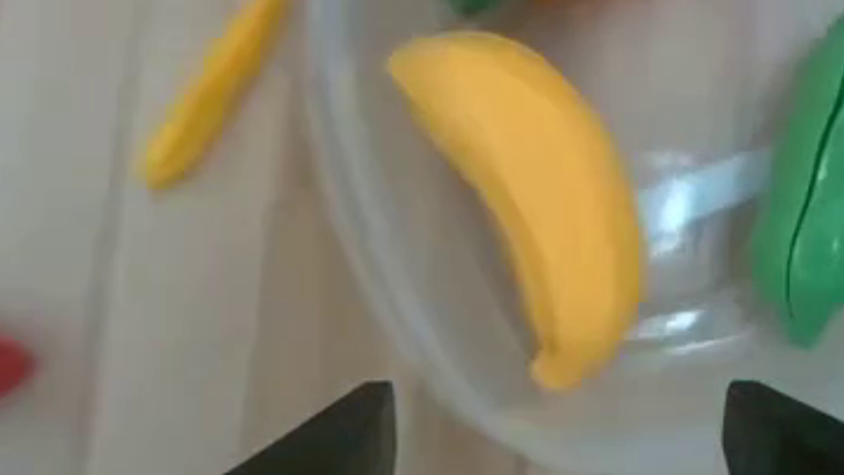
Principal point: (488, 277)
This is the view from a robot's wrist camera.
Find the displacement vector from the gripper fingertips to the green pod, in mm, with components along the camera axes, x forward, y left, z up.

(73, -73, 46)

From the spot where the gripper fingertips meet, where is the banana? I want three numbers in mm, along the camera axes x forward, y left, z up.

(72, 0, 30)

